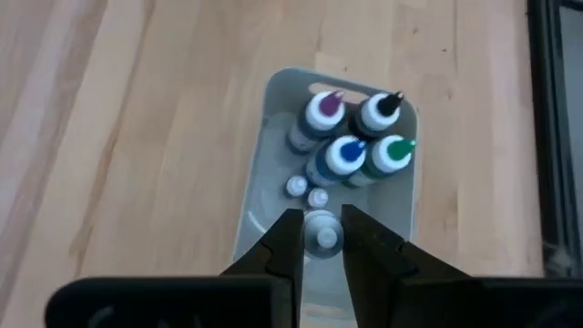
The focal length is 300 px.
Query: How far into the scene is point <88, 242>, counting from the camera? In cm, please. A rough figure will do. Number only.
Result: 27
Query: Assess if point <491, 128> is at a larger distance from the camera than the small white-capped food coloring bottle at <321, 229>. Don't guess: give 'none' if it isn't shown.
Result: Yes
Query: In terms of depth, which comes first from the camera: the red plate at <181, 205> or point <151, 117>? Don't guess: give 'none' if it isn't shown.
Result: none
